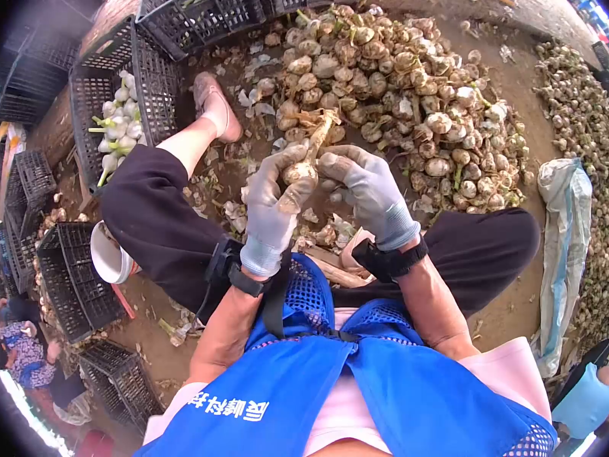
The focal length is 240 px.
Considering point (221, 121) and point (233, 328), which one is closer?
point (233, 328)

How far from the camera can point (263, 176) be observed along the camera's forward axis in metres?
0.263

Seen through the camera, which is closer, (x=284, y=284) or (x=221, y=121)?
(x=284, y=284)

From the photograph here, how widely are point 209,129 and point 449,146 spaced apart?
61.4 cm

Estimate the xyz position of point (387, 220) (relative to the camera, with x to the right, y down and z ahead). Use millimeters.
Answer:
(92, -8, 250)

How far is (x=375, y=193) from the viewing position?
0.793 feet

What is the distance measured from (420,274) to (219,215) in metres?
0.588

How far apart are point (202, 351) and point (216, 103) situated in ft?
1.858

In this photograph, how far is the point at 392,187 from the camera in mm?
253

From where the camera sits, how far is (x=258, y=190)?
0.263 metres

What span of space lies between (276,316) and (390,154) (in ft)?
1.789

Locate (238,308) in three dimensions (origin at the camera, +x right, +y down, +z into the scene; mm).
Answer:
(-86, 104, 287)

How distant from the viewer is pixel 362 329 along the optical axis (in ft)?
0.952

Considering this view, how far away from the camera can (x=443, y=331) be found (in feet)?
0.863

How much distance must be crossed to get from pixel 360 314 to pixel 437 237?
22.0cm

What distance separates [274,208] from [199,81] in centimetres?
54.8

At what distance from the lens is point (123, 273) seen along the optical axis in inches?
21.32

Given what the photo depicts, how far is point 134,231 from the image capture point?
0.899 ft

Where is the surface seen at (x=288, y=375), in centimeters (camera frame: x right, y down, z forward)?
(-1.4, 12.4, 17.1)

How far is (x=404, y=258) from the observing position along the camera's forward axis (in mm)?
264
